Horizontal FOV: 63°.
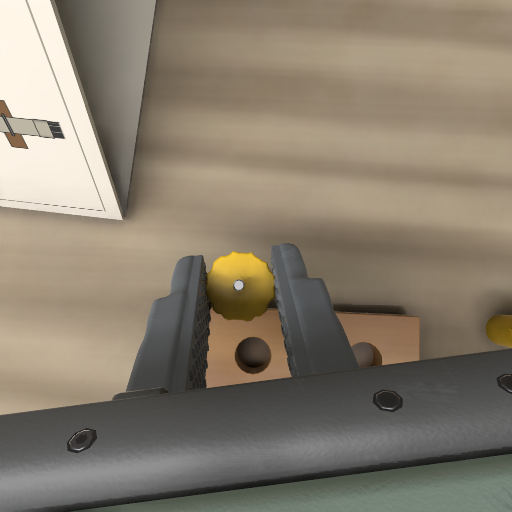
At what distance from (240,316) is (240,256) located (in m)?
0.021

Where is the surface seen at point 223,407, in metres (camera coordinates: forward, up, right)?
(0.071, -0.026, -0.006)

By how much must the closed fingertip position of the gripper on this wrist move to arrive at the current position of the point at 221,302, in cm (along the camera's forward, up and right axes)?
(-1.4, -1.0, -0.6)

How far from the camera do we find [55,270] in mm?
254

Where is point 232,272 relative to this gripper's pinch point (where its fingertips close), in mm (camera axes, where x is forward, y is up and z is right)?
(-13, 0, -2)

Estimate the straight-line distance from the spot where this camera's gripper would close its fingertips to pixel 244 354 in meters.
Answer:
0.096

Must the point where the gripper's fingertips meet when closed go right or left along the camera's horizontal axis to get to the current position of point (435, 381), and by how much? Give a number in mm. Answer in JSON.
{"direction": "right", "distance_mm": 37}

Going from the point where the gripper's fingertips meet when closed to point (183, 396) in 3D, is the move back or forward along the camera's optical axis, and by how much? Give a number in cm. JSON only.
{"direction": "back", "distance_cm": 8.9}

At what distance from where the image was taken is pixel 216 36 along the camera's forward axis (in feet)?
0.874

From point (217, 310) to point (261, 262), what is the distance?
0.023 meters

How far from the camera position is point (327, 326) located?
109mm

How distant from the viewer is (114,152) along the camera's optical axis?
10.13 inches

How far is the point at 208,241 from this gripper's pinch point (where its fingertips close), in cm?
9.5

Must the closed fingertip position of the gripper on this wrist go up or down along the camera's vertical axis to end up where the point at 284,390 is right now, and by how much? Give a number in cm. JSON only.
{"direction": "down", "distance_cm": 1.7}

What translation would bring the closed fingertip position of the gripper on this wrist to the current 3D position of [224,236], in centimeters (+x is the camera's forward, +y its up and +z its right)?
(9.2, 1.8, -1.3)

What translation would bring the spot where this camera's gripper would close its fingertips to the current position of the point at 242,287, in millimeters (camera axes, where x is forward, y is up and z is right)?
(-21, -4, 2)

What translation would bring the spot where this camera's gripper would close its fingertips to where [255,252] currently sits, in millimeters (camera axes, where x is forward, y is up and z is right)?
(91, 8, 6)

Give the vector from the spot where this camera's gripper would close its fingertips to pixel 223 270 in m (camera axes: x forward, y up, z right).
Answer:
(-0.013, 0.001, -0.006)

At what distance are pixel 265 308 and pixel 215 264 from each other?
0.024 m

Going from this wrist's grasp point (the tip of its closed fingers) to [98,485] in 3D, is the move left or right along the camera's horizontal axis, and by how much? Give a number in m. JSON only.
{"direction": "left", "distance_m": 0.017}
